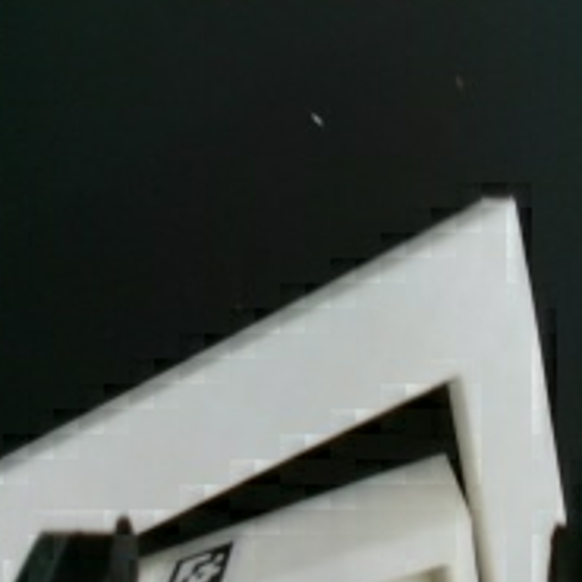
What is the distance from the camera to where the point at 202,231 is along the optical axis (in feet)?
0.534

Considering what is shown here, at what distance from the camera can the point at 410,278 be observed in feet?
0.420

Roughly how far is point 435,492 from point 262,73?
0.289 feet

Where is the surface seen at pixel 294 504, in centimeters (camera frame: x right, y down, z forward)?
(0.1, 3.9, 15.9)

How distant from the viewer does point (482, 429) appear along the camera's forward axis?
129 mm

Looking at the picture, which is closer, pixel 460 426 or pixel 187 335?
pixel 460 426

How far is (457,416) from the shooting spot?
131 millimetres

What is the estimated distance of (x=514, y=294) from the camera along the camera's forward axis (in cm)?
12.6

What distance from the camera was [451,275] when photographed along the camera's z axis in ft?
0.416

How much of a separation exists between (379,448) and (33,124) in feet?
0.417

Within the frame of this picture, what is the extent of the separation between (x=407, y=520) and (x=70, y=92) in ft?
0.422

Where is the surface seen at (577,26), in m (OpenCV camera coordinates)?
(0.085, -0.044, 0.146)

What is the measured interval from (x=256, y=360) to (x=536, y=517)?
7.8cm

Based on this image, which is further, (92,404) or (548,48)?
(92,404)

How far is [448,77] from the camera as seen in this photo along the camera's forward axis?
151 millimetres

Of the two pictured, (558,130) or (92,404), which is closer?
(558,130)

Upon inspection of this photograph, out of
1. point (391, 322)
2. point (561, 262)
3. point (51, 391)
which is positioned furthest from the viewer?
point (51, 391)

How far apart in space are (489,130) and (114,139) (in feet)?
0.389

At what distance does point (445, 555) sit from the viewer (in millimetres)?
127

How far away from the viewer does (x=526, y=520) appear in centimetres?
12.9

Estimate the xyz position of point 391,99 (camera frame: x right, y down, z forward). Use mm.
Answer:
(31, -34, 154)

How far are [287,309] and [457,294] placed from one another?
5.0 cm

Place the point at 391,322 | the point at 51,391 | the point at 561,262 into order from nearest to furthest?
the point at 391,322 → the point at 561,262 → the point at 51,391
